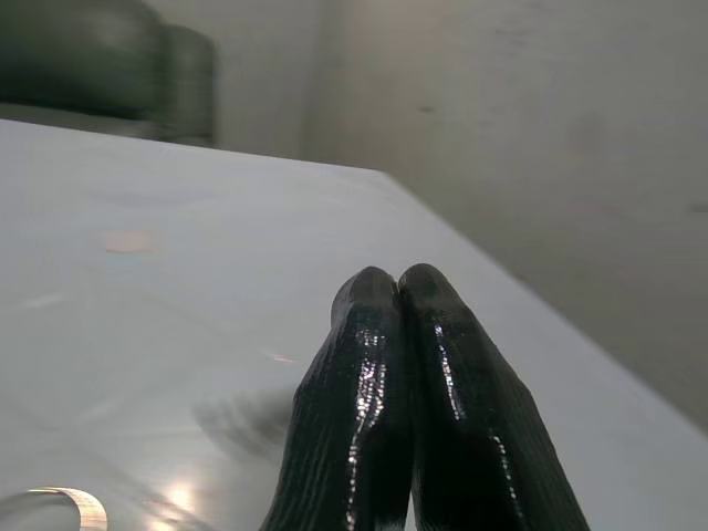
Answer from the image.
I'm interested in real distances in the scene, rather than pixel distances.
The straight-line distance between the spot at pixel 149,441 and the spot at pixel 235,477 is 4.6 cm.
A string stretched from the spot at pixel 479,363 to the spot at pixel 608,393 would measure 31.8 cm.
In this image, the depth of the spot at pixel 479,363 is roughly 6.6 cm.
Of the spot at pixel 149,441 and the spot at pixel 527,43, the one sitting further away is the spot at pixel 527,43.
Of the spot at pixel 409,136 and the spot at pixel 608,393, nearest the camera position is the spot at pixel 608,393.
The camera is separated from the spot at pixel 235,477 by 20.5 cm.
The camera sees the spot at pixel 549,342 at a depth of 37.5 cm.
From the spot at pixel 409,136 to the spot at pixel 549,342 it is 65.5 cm.
